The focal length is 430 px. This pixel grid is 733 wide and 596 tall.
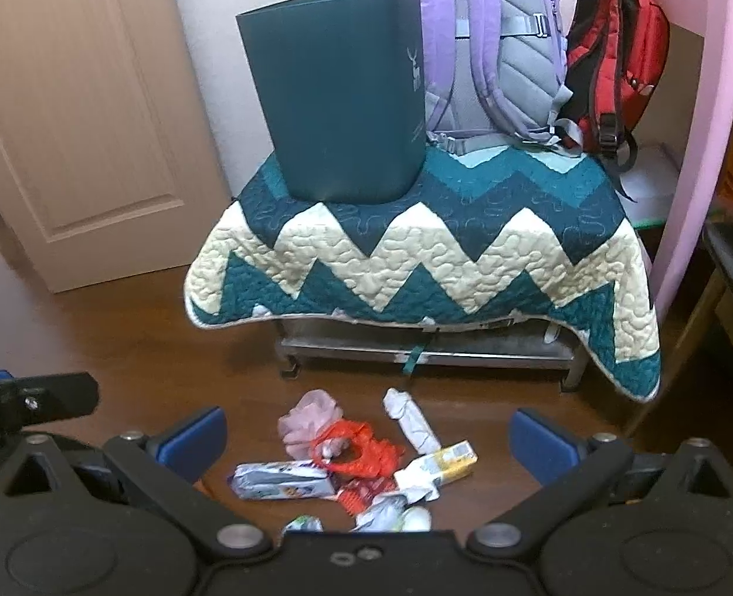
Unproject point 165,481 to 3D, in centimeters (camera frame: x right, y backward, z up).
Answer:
(-3.6, -6.7, -3.2)

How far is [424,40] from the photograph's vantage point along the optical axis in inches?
25.33

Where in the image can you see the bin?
(342, 95)

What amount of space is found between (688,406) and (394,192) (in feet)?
2.326

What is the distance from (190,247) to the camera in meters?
1.201

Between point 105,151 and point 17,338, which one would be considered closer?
point 105,151

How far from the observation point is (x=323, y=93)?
19.14 inches

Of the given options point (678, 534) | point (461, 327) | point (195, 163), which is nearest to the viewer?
point (678, 534)

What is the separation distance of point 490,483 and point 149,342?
2.864 feet

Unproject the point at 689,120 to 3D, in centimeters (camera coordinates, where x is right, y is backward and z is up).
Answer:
(75.6, -75.4, 42.2)

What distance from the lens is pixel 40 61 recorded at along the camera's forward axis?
731 mm

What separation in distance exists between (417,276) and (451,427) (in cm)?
31.7

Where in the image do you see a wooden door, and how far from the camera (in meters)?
(63, 95), 0.814 meters

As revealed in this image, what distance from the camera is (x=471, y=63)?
0.652m

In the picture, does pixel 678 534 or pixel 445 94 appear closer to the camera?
pixel 678 534

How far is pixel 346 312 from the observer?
69.7 cm

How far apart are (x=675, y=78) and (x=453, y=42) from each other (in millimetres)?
543

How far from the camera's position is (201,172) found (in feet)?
3.397

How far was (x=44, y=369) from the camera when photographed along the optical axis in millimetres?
1013
